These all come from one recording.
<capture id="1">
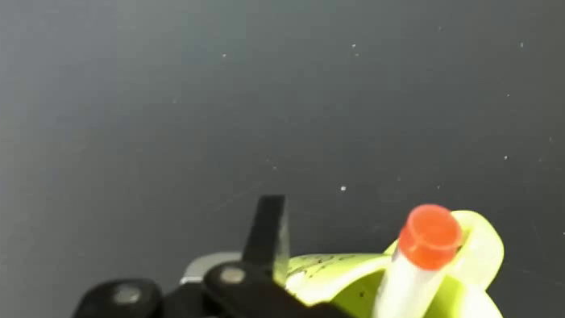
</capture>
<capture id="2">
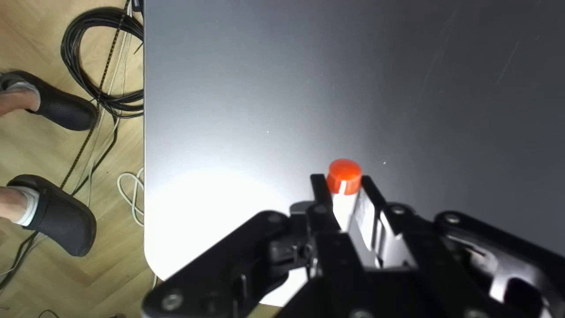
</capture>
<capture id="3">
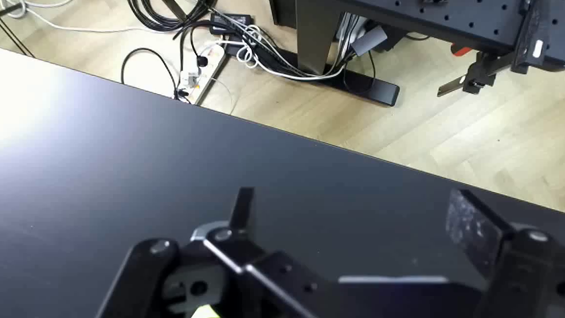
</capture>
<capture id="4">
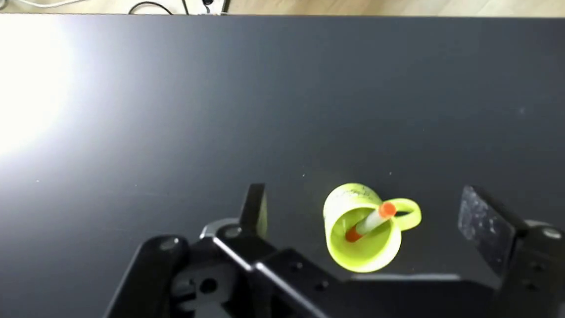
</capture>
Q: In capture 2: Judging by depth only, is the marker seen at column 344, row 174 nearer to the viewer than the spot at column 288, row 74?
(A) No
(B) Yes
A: B
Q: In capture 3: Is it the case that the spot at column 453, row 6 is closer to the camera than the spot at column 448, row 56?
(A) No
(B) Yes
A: B
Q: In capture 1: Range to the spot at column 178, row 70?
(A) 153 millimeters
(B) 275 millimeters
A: B
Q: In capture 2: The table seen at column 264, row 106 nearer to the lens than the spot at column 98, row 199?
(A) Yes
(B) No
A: A
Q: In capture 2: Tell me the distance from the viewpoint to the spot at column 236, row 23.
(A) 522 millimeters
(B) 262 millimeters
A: B
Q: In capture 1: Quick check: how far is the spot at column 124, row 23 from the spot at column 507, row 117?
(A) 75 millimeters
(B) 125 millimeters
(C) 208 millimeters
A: C
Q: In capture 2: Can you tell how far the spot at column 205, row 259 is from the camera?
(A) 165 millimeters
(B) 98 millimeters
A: B
